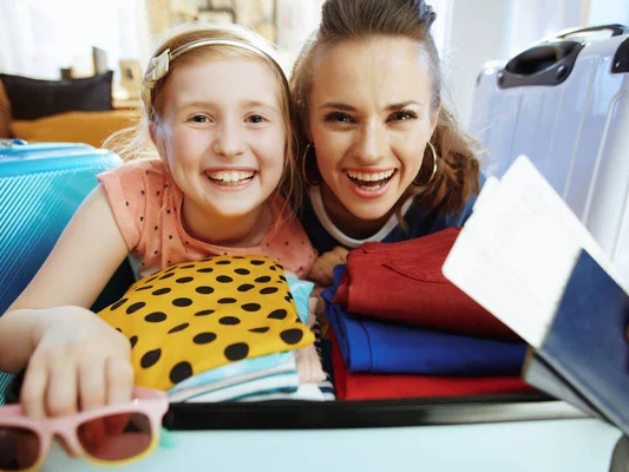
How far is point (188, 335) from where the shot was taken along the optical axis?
1.26 feet

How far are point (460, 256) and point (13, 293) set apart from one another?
58 cm

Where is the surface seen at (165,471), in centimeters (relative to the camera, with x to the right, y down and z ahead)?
(-11, 17, 32)

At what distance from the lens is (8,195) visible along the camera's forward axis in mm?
569

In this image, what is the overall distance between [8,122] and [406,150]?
6.97 feet

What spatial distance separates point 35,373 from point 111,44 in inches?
99.2

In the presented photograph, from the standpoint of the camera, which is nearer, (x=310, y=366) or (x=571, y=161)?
(x=310, y=366)

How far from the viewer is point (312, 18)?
82.5 inches

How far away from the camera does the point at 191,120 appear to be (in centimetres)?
61

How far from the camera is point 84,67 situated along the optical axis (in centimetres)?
238

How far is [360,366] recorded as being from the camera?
15.5 inches

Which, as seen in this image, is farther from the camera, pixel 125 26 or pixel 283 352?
pixel 125 26

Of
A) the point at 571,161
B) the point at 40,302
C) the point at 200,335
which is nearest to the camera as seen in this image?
the point at 200,335

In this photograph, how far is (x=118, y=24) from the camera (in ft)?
7.65

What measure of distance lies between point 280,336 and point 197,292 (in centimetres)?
15

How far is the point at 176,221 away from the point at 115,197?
0.32 feet

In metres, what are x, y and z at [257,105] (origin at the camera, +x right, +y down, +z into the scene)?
(-0.08, -0.18, 0.61)

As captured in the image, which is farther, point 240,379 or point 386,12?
point 386,12

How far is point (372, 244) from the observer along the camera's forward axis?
603mm

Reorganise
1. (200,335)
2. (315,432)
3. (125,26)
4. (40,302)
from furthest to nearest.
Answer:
(125,26) → (40,302) → (200,335) → (315,432)

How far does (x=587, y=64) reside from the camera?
0.75 m

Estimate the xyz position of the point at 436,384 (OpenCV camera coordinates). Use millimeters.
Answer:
(107, 130, 390)

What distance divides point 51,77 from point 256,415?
2.76 meters
